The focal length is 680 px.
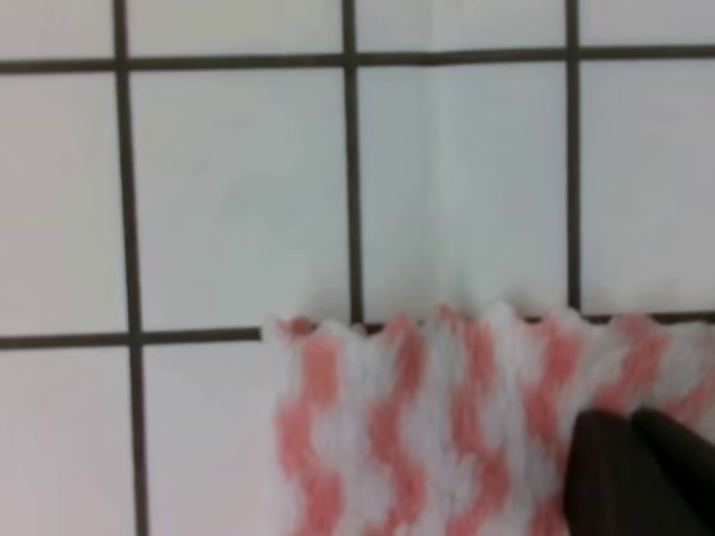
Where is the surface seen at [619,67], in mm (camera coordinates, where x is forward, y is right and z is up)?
(120, 48, 39)

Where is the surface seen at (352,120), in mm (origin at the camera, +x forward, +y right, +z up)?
(120, 1, 30)

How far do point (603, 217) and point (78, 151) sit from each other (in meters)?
0.09

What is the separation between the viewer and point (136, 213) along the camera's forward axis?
11.9 cm

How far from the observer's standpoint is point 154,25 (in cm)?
11.7

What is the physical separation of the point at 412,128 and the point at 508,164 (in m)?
0.02

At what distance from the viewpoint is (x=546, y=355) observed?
0.13 meters

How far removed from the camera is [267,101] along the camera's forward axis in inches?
4.68

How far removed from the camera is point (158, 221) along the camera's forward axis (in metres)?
0.12

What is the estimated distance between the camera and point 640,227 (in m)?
0.12

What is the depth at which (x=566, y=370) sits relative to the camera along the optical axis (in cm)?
13.4

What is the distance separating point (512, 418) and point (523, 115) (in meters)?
0.06

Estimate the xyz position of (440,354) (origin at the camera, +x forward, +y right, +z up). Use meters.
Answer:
(0.135, 0.019, -0.013)

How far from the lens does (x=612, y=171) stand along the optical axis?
12.2 centimetres

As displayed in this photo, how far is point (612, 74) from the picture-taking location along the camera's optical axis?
12.0cm

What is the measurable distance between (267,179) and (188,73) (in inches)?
0.88

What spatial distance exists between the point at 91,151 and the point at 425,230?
0.197ft
